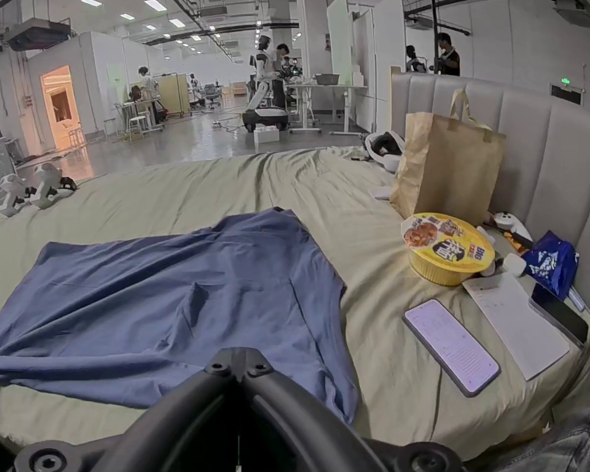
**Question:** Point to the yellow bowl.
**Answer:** (447,251)

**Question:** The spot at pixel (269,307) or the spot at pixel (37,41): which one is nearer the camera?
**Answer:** The spot at pixel (269,307).

